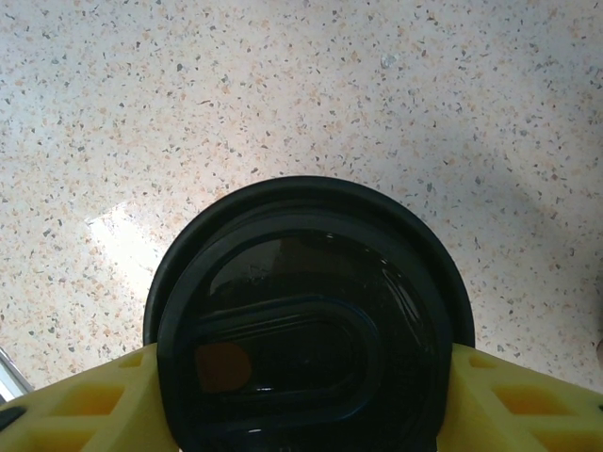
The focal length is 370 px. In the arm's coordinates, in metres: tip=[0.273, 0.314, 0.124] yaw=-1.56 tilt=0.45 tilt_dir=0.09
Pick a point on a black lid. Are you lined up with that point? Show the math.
Black lid: at (311, 301)
Where the gripper would land: (308, 366)
Offset right in the image ~ 0.001 m
Offset up in the image ~ 0.018 m
Image right, in the arm's axes = (cos(yaw), sin(yaw)) = (cos(-1.56), sin(-1.56)) = (0.011, -1.000)
Image up, in the arm's axes = (-sin(yaw), cos(yaw)) = (1.000, 0.011)
Move = offset right * image right + offset up * image up = 0.001 * (0.011, -1.000) + 0.018 * (1.000, 0.011) = (0.018, -0.001) m
Target = tip + move = (0.273, 0.314) + (0.018, -0.001) = (0.291, 0.313) m
Distance to move = sqrt(0.018**2 + (-0.001)**2) = 0.018 m
Lined up (within 0.02 m)? 0.018 < 0.02, so yes
